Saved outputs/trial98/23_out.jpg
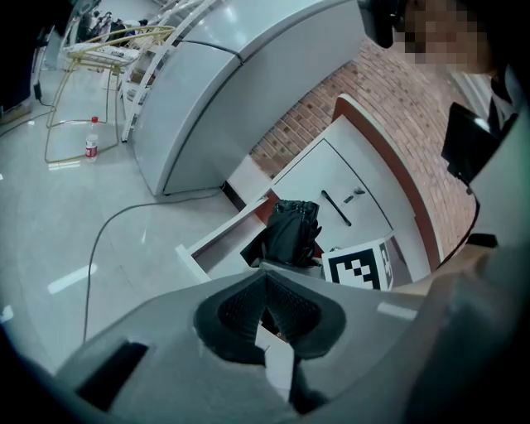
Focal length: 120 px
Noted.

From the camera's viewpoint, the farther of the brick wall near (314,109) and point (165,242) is the brick wall near (314,109).
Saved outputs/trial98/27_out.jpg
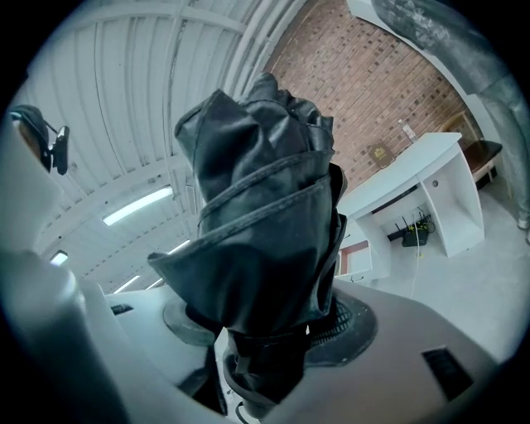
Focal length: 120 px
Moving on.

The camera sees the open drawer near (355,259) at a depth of 977 mm.
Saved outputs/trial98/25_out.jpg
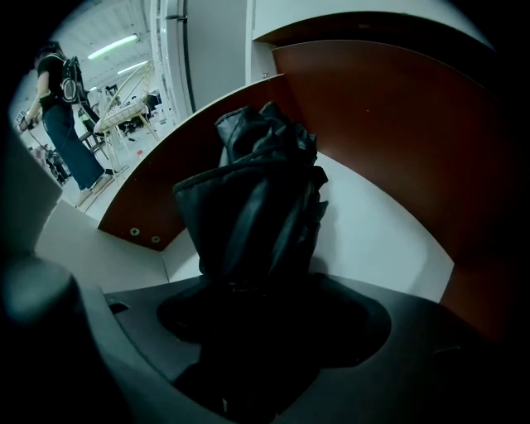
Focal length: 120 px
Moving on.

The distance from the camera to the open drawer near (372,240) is 104 mm.
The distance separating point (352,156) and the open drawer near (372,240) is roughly 100 mm.
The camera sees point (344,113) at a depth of 93 mm.
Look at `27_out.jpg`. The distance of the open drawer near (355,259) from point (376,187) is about 660 mm.
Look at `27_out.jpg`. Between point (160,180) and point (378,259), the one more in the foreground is point (378,259).
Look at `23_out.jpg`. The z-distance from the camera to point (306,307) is 61 mm.
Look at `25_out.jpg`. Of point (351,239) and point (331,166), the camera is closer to point (351,239).
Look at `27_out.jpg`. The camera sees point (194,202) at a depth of 2815 mm.
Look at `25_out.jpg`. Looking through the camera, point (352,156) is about 125 mm away.
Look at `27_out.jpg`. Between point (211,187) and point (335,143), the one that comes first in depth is point (211,187).
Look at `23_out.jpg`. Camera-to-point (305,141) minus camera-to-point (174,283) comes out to 362 mm.
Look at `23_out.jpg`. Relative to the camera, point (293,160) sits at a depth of 307 mm.
